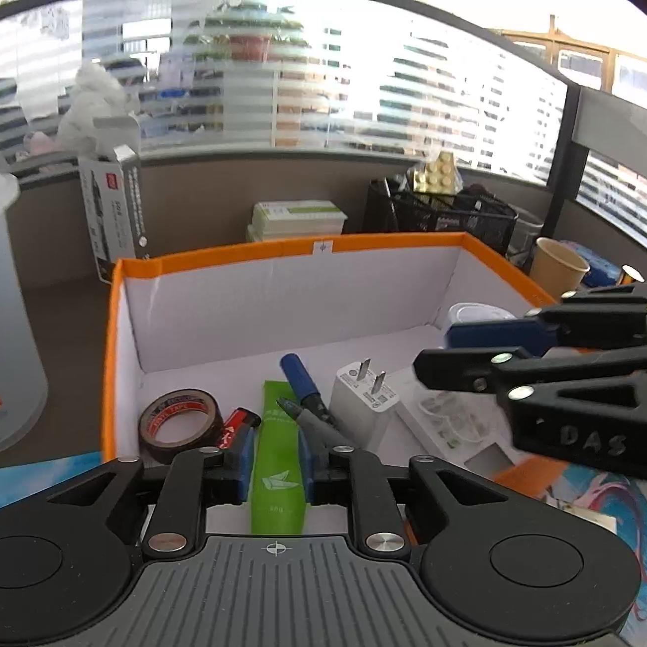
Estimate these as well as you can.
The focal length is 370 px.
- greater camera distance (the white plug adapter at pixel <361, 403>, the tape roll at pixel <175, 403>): the tape roll
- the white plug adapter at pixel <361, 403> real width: 4.0cm
